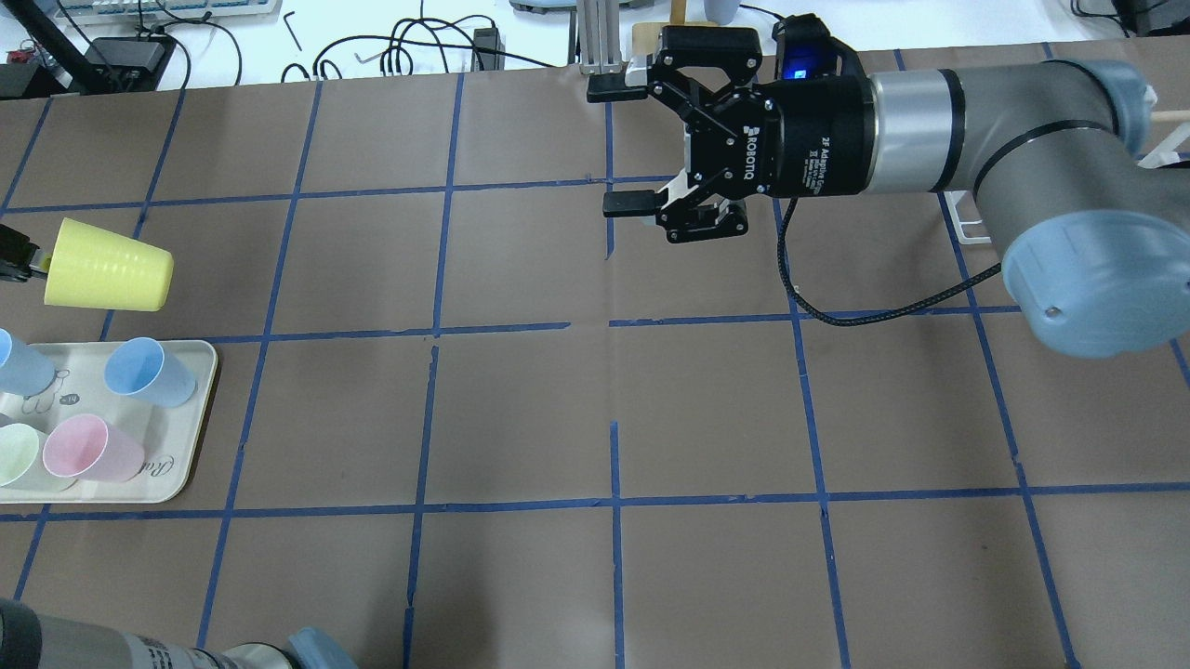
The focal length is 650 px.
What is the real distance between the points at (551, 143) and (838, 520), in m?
0.68
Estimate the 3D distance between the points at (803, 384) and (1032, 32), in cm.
84.4
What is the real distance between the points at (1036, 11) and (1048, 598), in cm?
103.0
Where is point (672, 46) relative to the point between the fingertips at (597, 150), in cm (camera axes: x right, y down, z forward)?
4.3, -3.9, -7.0
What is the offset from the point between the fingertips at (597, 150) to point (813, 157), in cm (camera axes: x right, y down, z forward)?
13.1, 1.7, -4.5
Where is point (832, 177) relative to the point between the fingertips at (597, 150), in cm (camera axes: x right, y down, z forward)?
14.6, 2.8, -3.6
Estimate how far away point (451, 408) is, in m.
0.84
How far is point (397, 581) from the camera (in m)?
0.76
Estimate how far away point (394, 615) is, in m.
0.74
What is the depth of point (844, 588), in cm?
73.4
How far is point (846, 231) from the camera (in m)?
0.92
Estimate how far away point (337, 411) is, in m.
0.85
